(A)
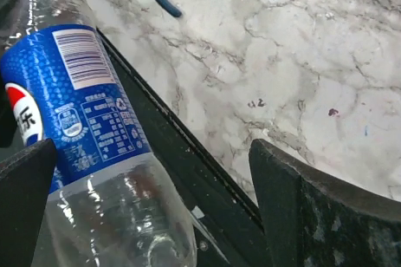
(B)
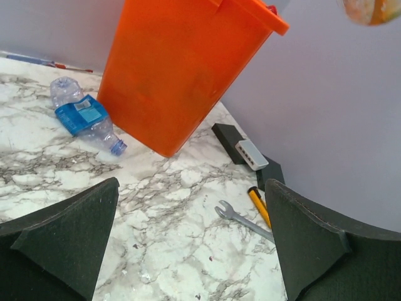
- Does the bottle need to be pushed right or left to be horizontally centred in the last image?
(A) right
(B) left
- (A)
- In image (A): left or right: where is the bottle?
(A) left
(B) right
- (A)
